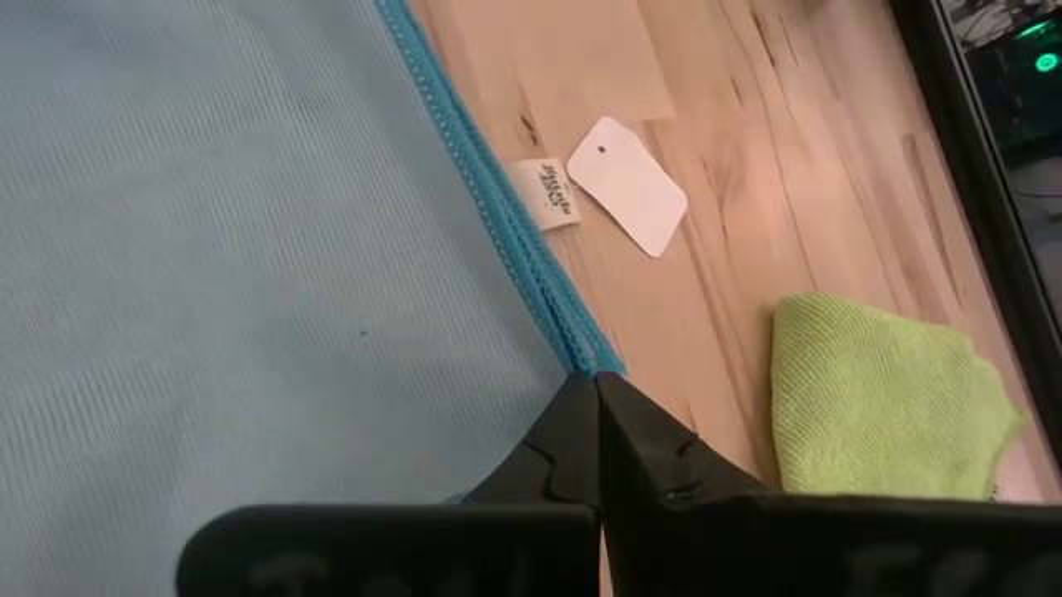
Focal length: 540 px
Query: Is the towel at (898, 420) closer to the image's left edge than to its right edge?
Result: no
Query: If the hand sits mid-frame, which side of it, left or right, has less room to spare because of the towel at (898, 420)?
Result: right
